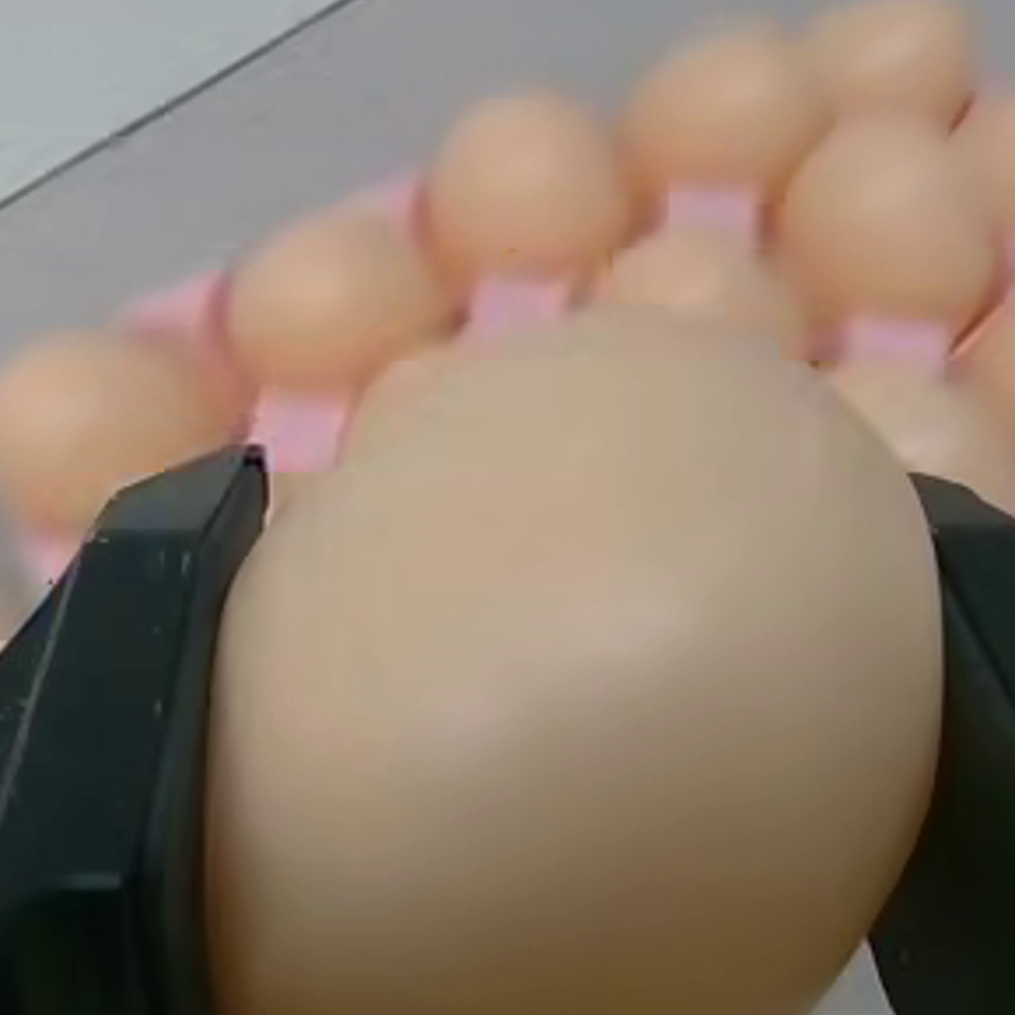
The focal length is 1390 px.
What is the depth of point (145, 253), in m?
0.296
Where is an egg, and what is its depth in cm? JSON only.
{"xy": [579, 698], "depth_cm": 6.5}
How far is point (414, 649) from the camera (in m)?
0.067
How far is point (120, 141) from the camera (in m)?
0.324
